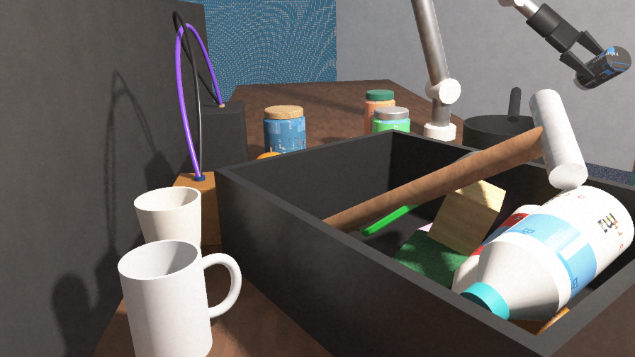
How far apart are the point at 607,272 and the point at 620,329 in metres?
0.21

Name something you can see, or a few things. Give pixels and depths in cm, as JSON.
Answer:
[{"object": "bottle", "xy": [551, 255], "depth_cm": 29.1}, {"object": "mug", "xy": [173, 298], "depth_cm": 36.7}, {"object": "block", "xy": [467, 217], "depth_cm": 46.7}, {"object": "jar", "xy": [604, 68], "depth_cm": 112.5}]

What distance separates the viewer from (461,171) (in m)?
0.42

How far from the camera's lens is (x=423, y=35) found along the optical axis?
0.98 metres

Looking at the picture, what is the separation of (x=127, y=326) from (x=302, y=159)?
28.1 centimetres

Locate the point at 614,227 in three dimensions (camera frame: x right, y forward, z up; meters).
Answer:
(0.210, 0.317, -0.035)

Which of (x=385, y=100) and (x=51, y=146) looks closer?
(x=51, y=146)

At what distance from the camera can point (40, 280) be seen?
1.798ft

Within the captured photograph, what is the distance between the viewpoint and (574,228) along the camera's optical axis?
0.31 m

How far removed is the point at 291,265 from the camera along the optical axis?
429mm

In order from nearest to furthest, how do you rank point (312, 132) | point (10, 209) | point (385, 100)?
point (10, 209)
point (385, 100)
point (312, 132)

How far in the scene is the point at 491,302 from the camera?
0.28 metres

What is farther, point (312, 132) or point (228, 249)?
point (312, 132)

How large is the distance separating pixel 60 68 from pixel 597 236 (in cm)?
66.4

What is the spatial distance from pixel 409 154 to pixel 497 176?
0.475ft

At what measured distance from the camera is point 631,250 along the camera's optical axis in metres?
0.45

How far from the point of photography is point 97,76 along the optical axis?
2.475ft

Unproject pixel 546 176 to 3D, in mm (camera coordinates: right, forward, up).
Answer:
(258, 506, 3)
